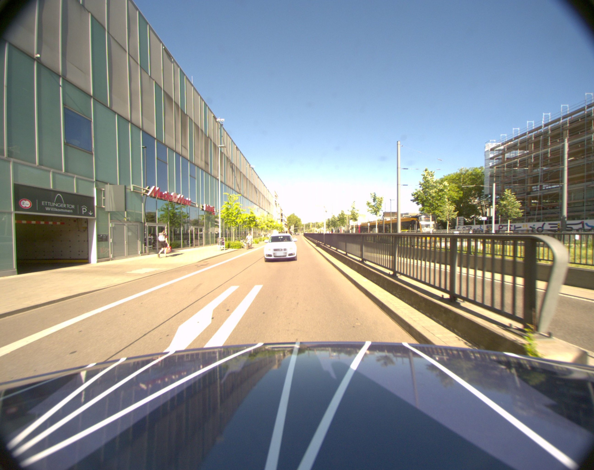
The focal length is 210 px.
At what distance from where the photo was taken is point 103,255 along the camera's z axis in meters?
12.1

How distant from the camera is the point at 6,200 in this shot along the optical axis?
8067 mm

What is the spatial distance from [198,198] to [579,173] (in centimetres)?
6437

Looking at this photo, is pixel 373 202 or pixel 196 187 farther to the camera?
pixel 373 202

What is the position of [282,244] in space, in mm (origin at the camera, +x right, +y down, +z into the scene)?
(-974, 409, 12711)

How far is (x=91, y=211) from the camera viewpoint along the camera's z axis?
37.4 feet

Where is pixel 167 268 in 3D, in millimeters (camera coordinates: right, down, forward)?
(-7100, 1708, 11348)

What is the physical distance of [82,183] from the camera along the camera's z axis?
10934 mm

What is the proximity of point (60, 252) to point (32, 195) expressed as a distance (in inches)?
191

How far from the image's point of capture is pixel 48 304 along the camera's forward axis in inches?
222

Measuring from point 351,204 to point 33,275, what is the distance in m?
33.4

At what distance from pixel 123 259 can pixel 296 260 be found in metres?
11.3

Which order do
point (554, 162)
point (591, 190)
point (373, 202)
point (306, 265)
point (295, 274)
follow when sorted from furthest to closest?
point (554, 162) > point (591, 190) > point (373, 202) > point (306, 265) > point (295, 274)

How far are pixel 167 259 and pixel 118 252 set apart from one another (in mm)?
2655

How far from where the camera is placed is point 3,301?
5.76m

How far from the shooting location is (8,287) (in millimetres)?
7085

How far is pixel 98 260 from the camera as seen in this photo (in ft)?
38.6

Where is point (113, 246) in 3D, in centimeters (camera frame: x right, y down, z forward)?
(-1130, 57, 1277)

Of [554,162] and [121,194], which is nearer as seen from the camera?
[121,194]

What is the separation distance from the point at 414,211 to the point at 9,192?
169 ft

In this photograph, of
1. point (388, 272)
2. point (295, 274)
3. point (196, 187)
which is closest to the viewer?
point (388, 272)

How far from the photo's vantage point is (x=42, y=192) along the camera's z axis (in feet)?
30.1

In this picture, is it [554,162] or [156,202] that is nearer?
[156,202]
